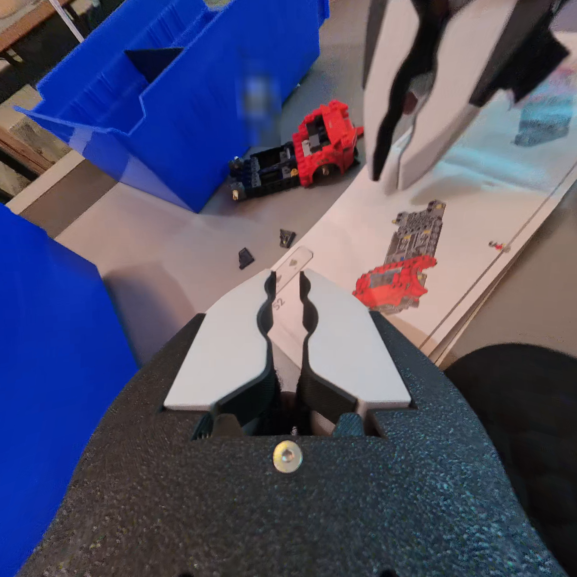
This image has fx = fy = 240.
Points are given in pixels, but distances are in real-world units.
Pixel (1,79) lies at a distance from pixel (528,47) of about 1749 mm.
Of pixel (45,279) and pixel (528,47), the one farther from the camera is pixel (45,279).
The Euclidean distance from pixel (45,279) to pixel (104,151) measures 130 mm.
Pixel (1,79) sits 1003 mm from the camera.
